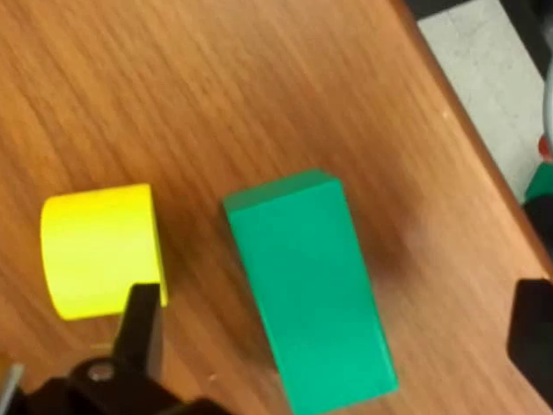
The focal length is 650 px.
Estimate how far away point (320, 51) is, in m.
0.195
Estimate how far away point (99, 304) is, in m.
0.185
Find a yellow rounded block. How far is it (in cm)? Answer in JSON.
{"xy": [99, 253], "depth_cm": 18.0}
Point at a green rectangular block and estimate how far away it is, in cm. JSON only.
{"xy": [313, 300], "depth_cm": 17.6}
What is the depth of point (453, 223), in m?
0.207
